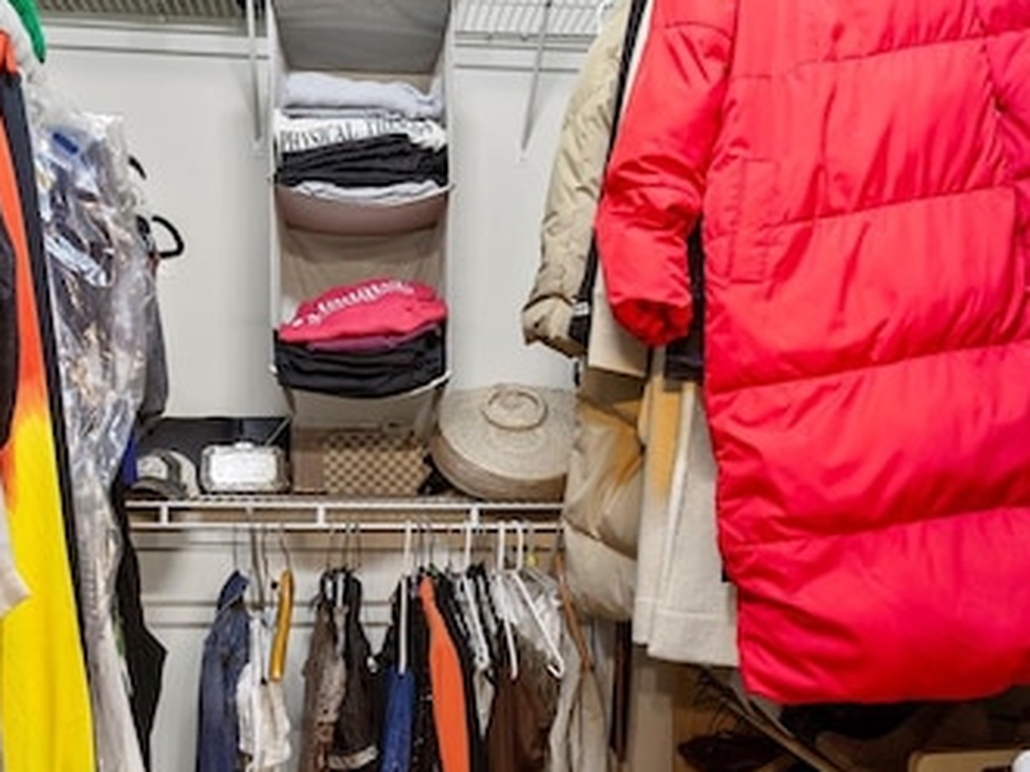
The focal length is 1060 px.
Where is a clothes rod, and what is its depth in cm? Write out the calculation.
Pixel: (343, 515)
Edges: (129, 512), (558, 515)
Size in pixels = √((558 - 129)² + (515 - 512)²) = 429 px
Real size ≈ 83.6 cm
Depth = focal length · real size / size in pixels = 1060 · 83.6 / 429 = 206.6 cm
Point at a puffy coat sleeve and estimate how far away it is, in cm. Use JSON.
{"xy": [670, 129], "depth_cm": 127.4}
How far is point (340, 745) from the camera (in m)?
1.859
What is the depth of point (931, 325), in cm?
119.5
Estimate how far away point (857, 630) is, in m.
1.178
